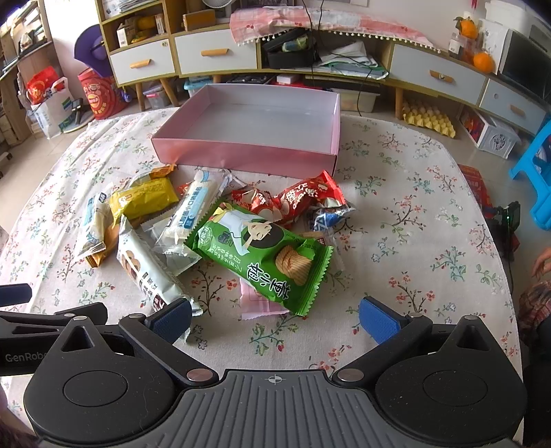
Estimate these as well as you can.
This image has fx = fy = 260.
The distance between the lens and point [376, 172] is 33 centimeters.
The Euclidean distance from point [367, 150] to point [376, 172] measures 5 centimeters.
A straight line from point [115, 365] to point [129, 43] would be 139 centimeters long.
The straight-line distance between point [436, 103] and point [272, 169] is 132 centimeters.
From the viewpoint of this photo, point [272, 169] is 31 centimeters away.
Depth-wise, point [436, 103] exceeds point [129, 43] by 25 centimeters.
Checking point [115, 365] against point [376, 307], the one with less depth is point [115, 365].
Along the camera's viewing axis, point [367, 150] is 36 centimeters out.
